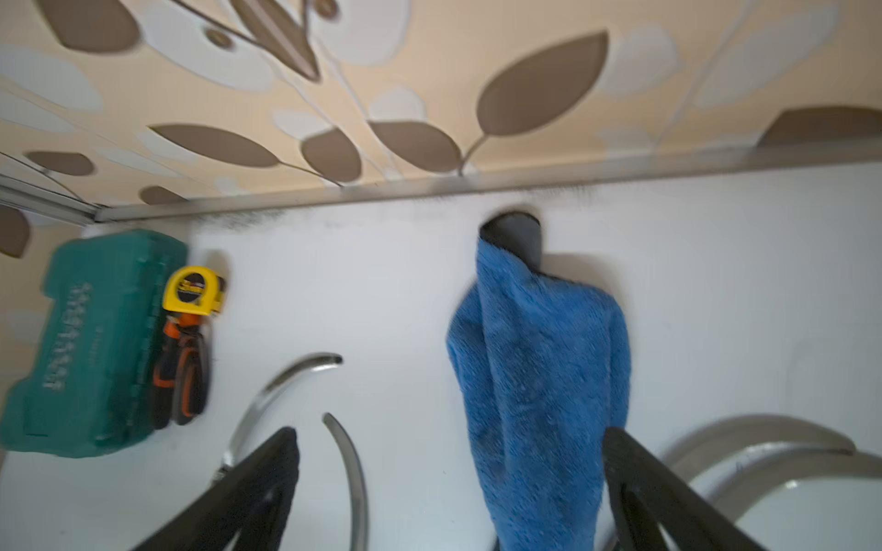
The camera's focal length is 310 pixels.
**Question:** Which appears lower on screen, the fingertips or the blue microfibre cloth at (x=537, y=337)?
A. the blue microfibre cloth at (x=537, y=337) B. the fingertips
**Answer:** B

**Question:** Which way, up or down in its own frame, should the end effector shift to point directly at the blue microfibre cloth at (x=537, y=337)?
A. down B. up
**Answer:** A

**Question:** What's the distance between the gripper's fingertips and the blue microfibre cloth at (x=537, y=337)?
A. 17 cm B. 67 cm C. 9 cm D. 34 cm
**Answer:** A

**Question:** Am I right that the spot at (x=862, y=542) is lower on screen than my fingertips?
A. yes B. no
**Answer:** A

